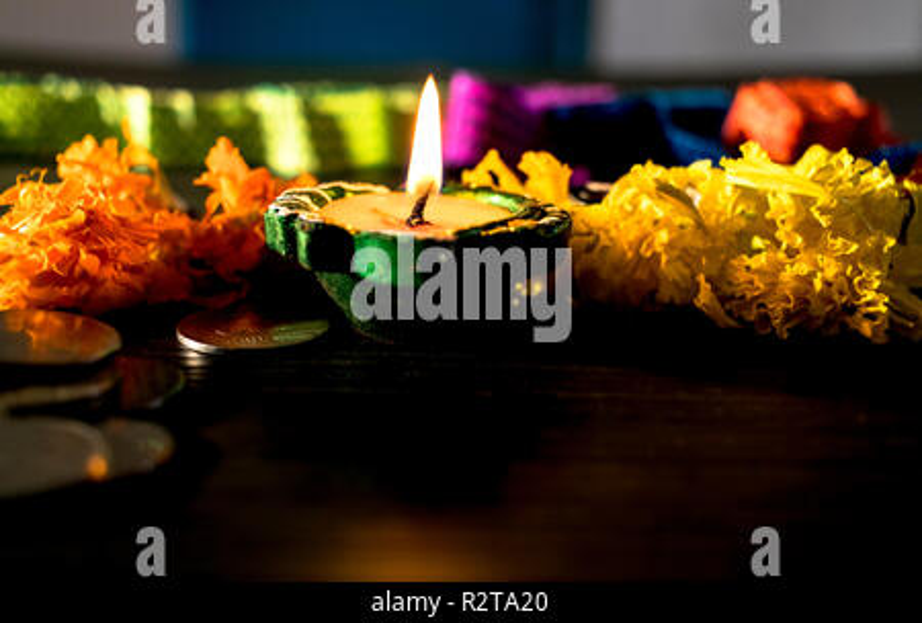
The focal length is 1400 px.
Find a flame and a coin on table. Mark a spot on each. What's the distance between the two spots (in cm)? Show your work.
Flame: at (427, 144), depth ≈ 24.8 cm
Coin on table: at (246, 330), depth ≈ 24.9 cm
Gap across the image ≈ 4.6 cm
Depth gap = 24.9 - 24.8 = 0.1 cm
Straight-line distance = √(gap across the image² + depth gap²) = √(4.6² + 0.1²) = 4.6 cm
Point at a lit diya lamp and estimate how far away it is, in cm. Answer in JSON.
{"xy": [423, 244], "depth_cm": 22.7}
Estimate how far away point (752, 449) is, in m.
0.213
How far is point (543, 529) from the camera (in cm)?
19.4
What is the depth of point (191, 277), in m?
0.271
